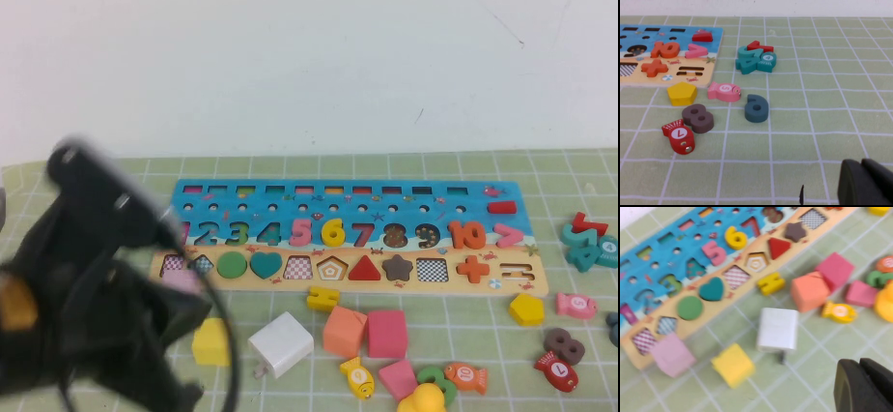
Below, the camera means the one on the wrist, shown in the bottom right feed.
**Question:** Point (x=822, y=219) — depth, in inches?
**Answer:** Around 17.0 inches.

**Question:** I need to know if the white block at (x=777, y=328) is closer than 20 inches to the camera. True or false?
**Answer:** True

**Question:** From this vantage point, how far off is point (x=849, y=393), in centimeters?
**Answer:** It's about 8.7 centimeters away.

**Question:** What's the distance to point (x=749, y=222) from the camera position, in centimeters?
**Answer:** Depth: 42.2 centimeters.

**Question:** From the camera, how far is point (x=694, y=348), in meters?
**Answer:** Roughly 0.344 meters from the viewpoint.

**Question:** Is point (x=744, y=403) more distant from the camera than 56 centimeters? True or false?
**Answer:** False

